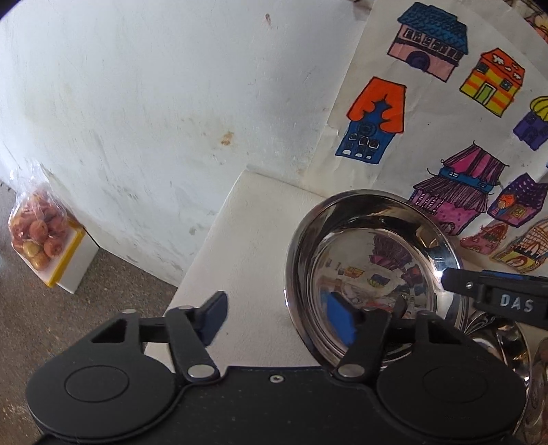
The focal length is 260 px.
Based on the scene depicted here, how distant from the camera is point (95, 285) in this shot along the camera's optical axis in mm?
777

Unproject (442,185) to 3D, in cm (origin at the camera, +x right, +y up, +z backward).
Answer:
(14.4, 4.4, -18.8)

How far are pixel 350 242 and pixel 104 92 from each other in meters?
0.315

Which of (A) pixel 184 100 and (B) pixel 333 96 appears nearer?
(B) pixel 333 96

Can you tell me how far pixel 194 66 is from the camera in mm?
173

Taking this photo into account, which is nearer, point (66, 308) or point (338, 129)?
point (338, 129)

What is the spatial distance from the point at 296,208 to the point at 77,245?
33.42 inches

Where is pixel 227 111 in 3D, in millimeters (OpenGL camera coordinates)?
(-44, 109, -205)

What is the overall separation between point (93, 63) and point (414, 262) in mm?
390

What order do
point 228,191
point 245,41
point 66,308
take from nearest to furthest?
point 245,41 < point 228,191 < point 66,308

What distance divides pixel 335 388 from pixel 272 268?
0.152 m

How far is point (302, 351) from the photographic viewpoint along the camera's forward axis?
0.175 metres

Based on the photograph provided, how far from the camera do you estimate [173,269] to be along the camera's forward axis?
25.91 inches

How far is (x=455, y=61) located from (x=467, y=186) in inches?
4.43

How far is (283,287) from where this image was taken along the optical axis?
0.649 feet

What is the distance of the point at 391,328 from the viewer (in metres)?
0.085

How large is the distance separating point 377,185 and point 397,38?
0.133 meters

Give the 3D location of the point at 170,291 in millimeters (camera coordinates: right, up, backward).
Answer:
(-372, -195, -823)

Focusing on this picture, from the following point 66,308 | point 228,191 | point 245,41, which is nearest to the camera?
point 245,41

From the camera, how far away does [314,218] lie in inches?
7.49

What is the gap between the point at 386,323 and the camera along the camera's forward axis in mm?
84

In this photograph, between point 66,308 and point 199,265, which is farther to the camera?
point 66,308

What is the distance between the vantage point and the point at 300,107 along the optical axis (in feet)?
0.596
